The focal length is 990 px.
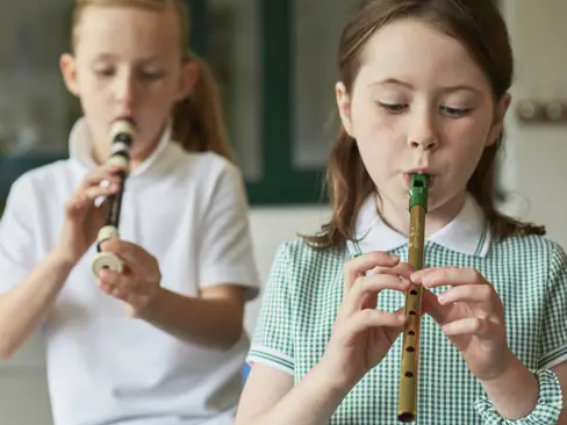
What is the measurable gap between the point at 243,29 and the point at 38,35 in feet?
2.59

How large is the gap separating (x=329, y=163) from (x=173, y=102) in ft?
1.40

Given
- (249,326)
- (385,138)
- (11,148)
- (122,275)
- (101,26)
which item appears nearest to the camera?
(385,138)

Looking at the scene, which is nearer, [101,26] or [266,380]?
[266,380]

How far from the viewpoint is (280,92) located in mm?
3919

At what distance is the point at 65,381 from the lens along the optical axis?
4.40 feet

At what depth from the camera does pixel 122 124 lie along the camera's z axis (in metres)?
1.32

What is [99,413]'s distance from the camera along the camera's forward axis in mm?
1303

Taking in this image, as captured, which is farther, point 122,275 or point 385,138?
point 122,275

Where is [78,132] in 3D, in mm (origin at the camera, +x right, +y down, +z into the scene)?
(-297, -115, 1439)

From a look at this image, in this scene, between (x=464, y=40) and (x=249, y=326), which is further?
(x=249, y=326)

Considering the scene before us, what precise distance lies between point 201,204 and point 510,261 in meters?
0.54

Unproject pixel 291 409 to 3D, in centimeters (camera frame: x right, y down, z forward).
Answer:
(1, 18, 91)

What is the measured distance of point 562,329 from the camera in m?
0.98

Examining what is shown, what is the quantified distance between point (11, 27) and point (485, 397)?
3.22 metres

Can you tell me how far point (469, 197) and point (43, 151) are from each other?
295cm

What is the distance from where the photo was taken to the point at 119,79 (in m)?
1.33

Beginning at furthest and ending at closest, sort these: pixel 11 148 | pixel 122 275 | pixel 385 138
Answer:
pixel 11 148, pixel 122 275, pixel 385 138

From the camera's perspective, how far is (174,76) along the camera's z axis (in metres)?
1.40

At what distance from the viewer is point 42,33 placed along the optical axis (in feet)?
12.5

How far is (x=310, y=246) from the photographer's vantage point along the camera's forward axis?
3.43ft

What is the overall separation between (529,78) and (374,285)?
3.25 meters

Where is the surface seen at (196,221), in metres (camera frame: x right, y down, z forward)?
(-0.12, 0.01, 1.41)
